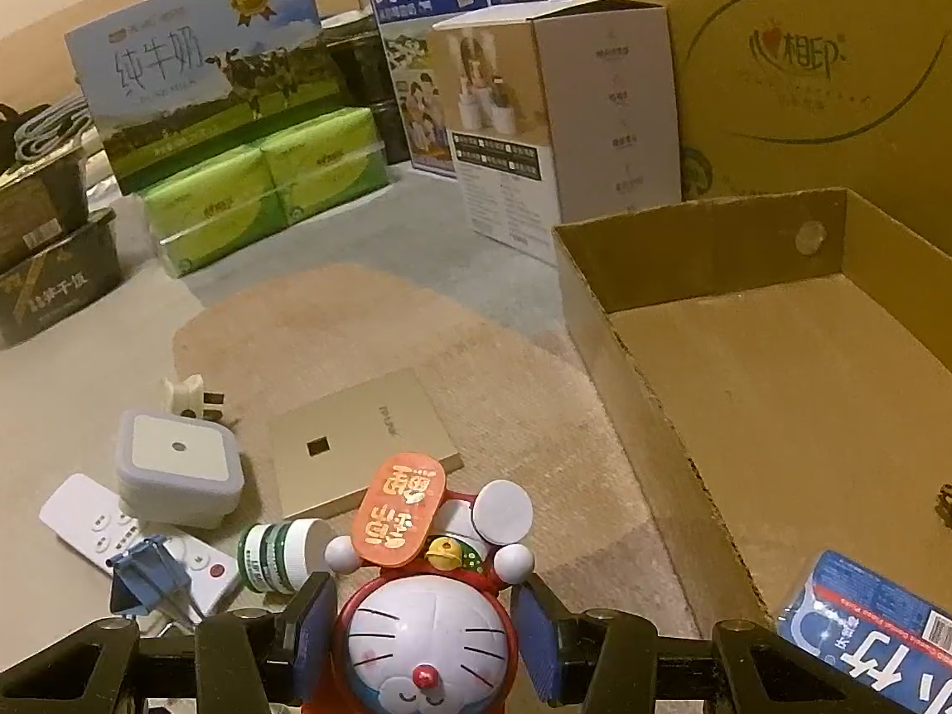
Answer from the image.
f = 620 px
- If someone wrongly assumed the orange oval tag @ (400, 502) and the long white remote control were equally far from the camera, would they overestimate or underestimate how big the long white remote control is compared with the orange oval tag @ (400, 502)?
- underestimate
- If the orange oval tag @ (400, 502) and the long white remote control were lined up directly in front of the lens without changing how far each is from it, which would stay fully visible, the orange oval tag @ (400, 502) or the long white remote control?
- the orange oval tag
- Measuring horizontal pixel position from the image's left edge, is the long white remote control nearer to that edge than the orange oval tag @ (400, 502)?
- yes
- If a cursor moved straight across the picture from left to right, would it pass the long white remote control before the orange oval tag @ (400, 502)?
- yes
